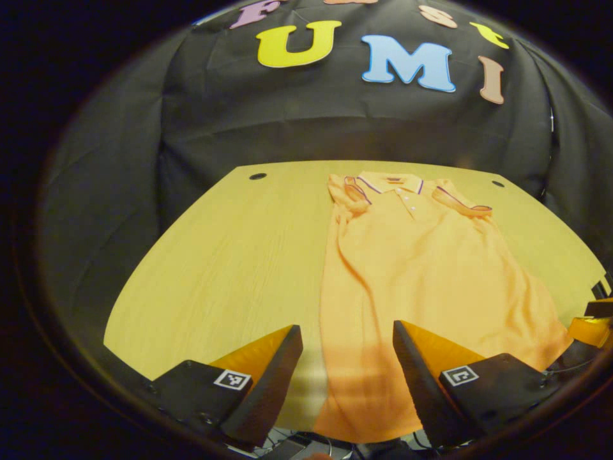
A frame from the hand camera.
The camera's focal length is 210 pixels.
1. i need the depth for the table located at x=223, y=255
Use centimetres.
32.6 centimeters
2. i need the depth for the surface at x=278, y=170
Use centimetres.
67.3 centimeters
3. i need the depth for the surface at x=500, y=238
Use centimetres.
26.2 centimeters
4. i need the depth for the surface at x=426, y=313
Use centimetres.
18.7 centimeters
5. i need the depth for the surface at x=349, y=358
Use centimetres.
16.4 centimeters
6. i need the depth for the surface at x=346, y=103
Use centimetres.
61.2 centimeters
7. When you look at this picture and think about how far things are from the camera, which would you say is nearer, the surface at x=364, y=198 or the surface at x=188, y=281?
The surface at x=188, y=281
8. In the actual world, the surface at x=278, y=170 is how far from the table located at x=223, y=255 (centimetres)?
44.7 centimeters
